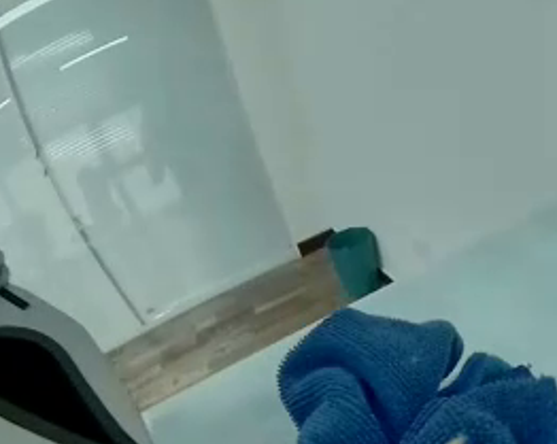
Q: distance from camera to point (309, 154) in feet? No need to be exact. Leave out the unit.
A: 6
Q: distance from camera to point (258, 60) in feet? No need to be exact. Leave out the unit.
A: 6
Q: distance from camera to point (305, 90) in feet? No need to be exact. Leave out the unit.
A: 5
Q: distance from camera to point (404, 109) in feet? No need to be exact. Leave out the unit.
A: 3
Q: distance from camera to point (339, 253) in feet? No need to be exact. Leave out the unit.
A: 5
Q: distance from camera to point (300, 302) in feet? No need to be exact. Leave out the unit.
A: 6
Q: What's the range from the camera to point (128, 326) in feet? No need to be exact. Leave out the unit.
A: 7
